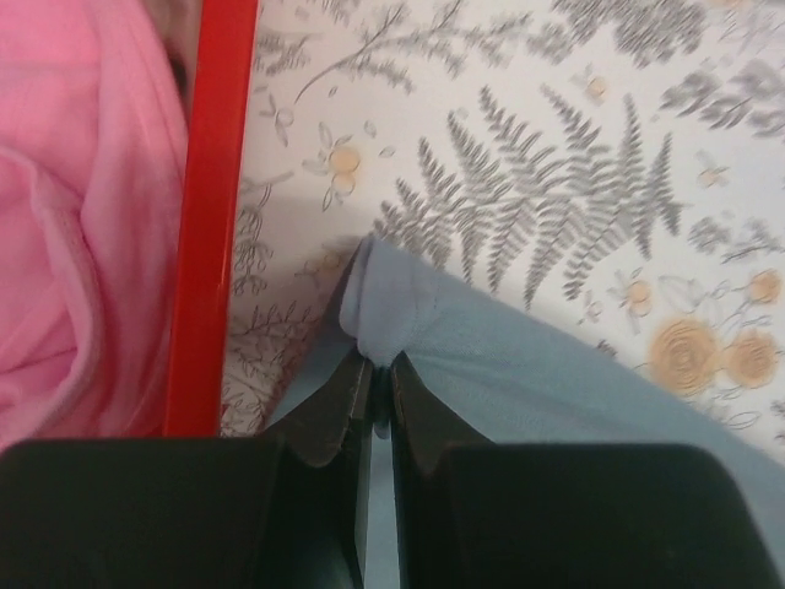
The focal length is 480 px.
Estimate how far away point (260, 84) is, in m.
0.199
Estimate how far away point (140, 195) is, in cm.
14.2
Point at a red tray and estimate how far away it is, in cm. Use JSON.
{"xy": [227, 37], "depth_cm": 12.4}
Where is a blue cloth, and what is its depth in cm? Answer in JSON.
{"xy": [513, 374], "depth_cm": 19.7}
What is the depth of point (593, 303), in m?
0.230
